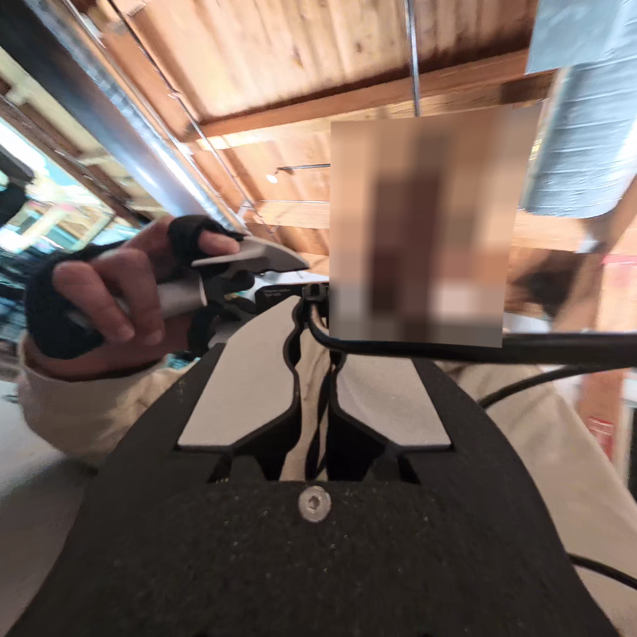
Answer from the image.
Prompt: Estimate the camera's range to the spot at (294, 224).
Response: approximately 3.85 meters

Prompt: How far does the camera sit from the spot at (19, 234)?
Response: approximately 4.04 meters

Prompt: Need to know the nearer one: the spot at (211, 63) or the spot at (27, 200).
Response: the spot at (27, 200)

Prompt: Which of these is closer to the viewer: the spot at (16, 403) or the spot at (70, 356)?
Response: the spot at (70, 356)

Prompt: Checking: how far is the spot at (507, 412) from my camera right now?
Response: approximately 0.34 meters

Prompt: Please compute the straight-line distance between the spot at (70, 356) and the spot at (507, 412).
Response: approximately 0.45 meters

